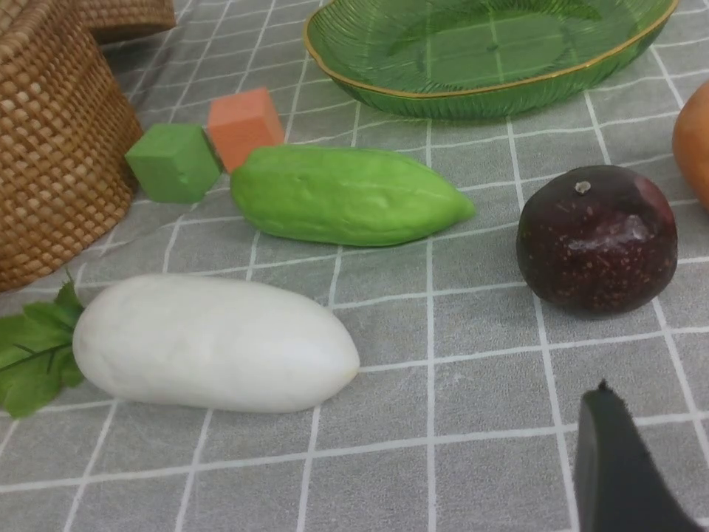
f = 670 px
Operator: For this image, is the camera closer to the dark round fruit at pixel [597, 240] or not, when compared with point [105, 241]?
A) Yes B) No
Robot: A
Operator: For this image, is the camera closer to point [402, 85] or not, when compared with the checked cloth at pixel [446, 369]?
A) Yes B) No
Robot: B
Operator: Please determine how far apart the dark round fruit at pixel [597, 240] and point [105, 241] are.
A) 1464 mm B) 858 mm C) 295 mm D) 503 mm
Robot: C
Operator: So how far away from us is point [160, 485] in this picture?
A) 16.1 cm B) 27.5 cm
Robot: B
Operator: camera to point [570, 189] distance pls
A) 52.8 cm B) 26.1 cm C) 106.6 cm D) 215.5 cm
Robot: B
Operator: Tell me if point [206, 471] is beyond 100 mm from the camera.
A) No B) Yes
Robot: B
